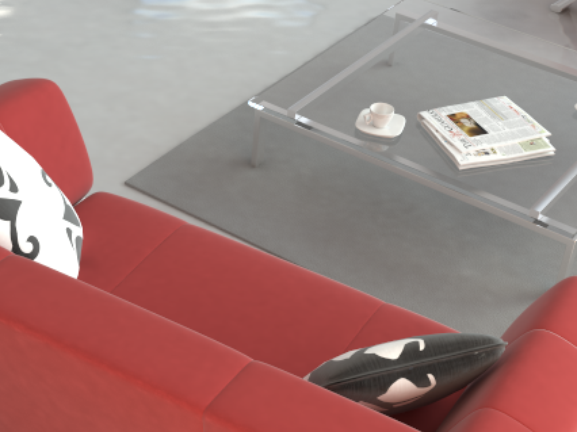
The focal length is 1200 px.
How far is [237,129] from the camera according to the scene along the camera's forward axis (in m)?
4.39

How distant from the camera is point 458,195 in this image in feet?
12.4

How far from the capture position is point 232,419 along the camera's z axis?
217cm

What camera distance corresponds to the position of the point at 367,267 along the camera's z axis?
3.79m

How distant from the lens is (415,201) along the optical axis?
412 centimetres

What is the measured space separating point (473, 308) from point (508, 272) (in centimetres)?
23

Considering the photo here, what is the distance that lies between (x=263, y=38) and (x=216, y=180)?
111 centimetres

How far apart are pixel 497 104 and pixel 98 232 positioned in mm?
1540

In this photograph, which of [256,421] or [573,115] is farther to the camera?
[573,115]

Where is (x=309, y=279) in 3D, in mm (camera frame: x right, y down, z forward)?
(53, 164, 3083)

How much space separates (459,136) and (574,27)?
172 cm

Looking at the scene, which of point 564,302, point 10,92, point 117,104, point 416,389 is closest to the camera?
point 416,389

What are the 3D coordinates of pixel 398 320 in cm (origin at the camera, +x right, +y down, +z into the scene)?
(27, 26, 298)

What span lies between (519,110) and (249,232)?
980 mm

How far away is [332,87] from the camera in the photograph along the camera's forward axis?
413 cm

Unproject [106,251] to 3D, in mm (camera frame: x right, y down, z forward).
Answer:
(-475, 92, 3113)

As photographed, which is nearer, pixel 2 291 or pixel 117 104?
pixel 2 291

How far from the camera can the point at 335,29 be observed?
5.15 meters

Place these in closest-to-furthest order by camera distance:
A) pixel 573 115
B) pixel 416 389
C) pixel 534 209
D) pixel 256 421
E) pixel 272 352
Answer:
pixel 256 421
pixel 416 389
pixel 272 352
pixel 534 209
pixel 573 115

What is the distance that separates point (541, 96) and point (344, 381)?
6.99ft

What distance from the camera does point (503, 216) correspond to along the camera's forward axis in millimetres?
3707

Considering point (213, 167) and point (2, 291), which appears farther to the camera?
point (213, 167)

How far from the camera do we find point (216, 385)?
2.24m
